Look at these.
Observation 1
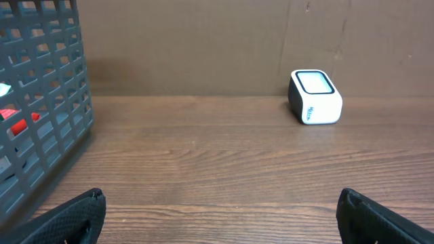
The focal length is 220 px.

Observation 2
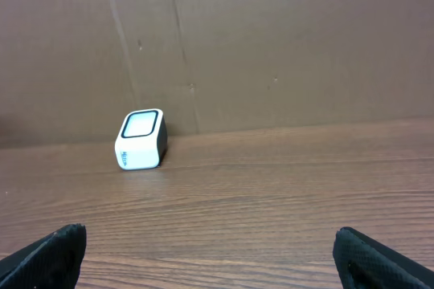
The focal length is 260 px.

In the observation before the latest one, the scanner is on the right.
